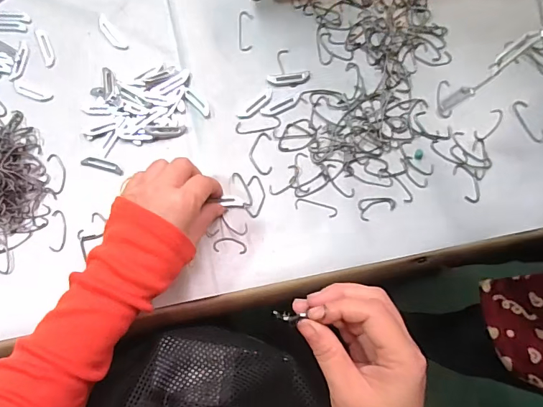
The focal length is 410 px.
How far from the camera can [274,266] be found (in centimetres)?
38.2

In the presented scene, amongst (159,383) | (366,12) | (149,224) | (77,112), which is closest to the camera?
(149,224)

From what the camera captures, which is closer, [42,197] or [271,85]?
[42,197]

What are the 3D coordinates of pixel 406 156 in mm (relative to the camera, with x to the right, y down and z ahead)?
(124, -43, 416)

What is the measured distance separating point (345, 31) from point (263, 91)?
0.336 feet

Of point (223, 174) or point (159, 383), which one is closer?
point (159, 383)

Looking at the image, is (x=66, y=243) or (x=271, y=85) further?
(x=271, y=85)

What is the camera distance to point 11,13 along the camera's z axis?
15.53 inches

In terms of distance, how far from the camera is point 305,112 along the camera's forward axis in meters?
0.412

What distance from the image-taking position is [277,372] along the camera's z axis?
0.374 meters

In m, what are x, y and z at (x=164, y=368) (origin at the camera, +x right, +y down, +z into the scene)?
(-0.096, 0.147, 0.351)

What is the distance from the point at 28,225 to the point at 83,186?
63 mm

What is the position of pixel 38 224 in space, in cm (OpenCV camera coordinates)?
(-21.9, 1.9, 36.0)

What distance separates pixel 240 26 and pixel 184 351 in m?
0.320

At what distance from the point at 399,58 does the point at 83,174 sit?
32.6cm

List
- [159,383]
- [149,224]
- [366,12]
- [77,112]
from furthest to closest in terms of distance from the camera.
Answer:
[366,12] → [77,112] → [159,383] → [149,224]

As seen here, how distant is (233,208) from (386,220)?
0.140 meters

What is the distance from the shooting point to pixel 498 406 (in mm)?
1170

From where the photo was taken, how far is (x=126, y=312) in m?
0.288

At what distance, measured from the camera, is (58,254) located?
0.356 m

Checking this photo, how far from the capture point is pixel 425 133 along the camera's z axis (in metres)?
0.424

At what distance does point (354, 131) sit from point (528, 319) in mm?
231

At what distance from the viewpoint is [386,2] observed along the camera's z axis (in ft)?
1.452
